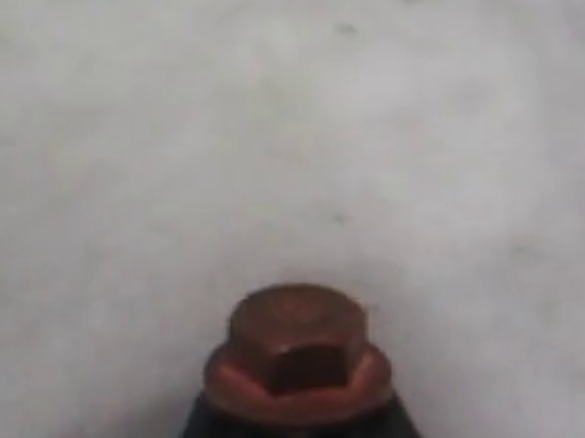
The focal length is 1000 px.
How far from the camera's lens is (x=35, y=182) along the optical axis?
110 millimetres

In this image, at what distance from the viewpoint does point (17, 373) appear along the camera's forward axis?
0.116 meters

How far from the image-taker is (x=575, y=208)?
0.390ft

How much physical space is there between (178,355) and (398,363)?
0.027m

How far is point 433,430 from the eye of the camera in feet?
0.414

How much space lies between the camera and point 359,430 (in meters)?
0.103

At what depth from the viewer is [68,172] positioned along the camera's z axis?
0.360 ft

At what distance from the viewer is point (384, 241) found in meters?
0.117

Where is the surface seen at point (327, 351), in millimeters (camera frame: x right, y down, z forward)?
(3, 13, 100)

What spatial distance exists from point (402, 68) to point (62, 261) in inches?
1.73

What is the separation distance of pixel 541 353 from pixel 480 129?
0.099 feet

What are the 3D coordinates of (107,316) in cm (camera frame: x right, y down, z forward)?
(-2.1, 1.1, 11.6)

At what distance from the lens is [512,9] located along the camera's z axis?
0.110 metres
